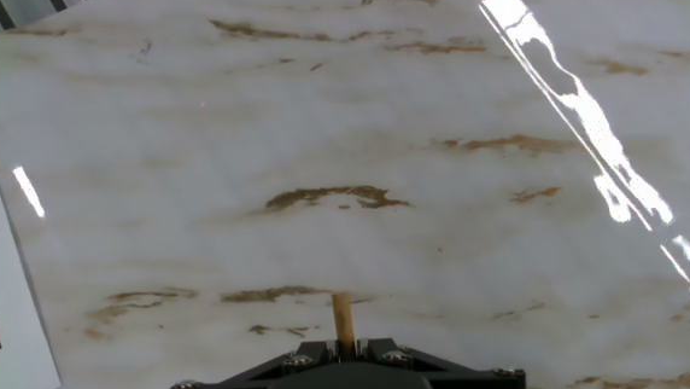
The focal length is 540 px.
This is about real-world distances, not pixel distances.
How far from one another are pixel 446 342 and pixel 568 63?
267mm

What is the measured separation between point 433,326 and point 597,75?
268mm

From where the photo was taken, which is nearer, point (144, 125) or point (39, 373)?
point (39, 373)

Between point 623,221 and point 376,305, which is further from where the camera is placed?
point 623,221

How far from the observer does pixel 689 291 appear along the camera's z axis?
0.431 m

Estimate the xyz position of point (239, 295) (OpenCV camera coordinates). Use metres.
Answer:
(-0.074, 0.071, 0.384)

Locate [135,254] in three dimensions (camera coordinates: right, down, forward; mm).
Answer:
(-146, 42, 382)

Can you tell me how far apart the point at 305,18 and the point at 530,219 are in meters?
0.245

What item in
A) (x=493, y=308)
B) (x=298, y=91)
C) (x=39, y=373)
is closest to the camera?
(x=39, y=373)

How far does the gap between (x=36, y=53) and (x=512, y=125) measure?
0.375 meters

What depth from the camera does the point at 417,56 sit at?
46.1 centimetres

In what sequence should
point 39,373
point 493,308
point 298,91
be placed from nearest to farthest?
1. point 39,373
2. point 493,308
3. point 298,91

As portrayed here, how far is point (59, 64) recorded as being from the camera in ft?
1.365

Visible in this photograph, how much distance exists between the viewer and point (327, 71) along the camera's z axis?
17.54 inches

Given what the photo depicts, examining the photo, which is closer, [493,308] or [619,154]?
[493,308]

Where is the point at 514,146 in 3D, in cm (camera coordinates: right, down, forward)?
(14.0, -3.9, 44.8)

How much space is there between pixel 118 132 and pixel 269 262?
0.484 ft

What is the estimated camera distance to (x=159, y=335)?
368mm

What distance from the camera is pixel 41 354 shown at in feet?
1.163

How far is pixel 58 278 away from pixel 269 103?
0.195 meters

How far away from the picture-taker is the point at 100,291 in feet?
1.219

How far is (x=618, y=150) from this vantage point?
18.13 inches

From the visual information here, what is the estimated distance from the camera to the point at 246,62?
0.438 metres
